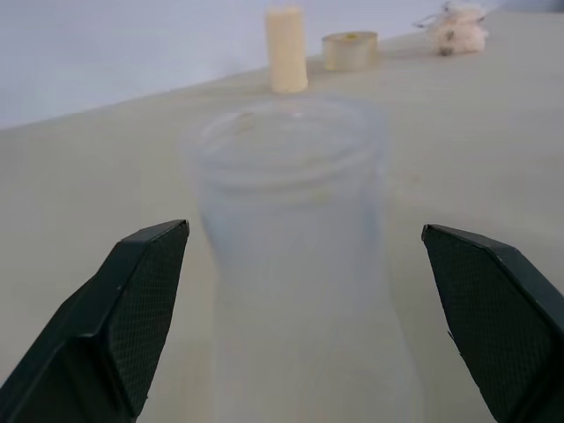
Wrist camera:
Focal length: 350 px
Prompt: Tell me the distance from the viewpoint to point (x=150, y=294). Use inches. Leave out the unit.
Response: 3

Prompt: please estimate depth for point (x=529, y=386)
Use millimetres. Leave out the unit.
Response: 61

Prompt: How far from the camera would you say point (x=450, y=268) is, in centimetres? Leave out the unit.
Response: 9

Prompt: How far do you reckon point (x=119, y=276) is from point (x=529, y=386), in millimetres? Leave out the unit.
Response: 77

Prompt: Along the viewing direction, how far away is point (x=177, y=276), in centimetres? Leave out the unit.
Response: 9

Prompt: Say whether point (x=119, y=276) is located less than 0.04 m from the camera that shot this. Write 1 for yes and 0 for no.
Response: 0

